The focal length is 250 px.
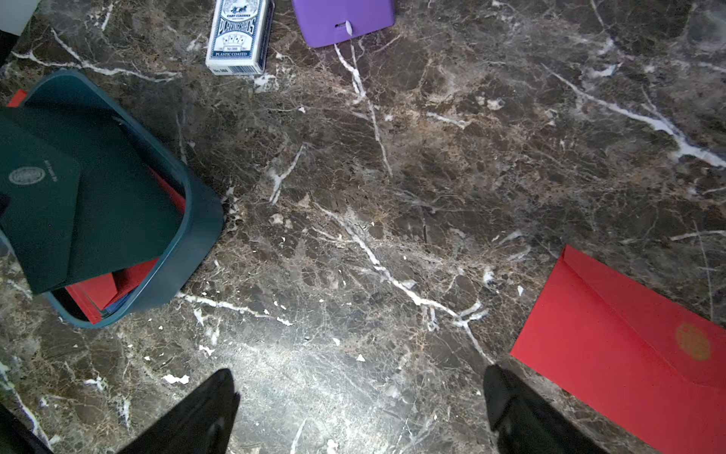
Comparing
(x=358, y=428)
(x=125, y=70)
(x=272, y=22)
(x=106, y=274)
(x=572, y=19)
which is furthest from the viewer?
(x=125, y=70)

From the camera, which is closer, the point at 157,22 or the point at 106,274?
the point at 106,274

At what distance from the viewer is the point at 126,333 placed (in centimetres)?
29.1

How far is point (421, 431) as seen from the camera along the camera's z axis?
0.776ft

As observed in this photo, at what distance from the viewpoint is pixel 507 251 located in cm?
24.6

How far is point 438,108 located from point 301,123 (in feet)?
0.50

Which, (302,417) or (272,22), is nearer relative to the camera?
(302,417)

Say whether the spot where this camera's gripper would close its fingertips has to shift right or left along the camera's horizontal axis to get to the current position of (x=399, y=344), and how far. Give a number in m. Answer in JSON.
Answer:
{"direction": "right", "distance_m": 0.039}

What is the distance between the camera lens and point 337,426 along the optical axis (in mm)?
247

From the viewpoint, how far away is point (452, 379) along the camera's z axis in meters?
0.24

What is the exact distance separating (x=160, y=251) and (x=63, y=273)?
0.06m

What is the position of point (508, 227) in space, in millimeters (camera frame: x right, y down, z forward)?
(146, -5, 249)

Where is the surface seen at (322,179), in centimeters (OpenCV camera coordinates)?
(-4.1, -5.6, 28.2)

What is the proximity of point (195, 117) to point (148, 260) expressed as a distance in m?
0.18

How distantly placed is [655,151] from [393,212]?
0.821 feet

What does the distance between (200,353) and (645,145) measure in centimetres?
48.8

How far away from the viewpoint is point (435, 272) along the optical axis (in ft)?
0.83

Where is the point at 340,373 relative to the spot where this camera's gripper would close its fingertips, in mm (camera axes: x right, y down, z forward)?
(-19, 79, 158)

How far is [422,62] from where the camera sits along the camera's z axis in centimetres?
28.3

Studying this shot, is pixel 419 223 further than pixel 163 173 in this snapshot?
No

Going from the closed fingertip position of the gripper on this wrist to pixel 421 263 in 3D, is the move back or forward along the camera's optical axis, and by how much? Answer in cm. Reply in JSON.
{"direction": "forward", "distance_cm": 16.1}

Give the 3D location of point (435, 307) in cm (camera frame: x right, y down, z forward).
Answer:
(7.4, 6.7, 24.9)

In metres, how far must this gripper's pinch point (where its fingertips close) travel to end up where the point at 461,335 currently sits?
0.18

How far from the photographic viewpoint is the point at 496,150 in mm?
260

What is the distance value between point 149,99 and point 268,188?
20.7cm

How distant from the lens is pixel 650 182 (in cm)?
23.6

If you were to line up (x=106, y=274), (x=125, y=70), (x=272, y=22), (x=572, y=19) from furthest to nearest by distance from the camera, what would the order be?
(x=125, y=70), (x=272, y=22), (x=572, y=19), (x=106, y=274)
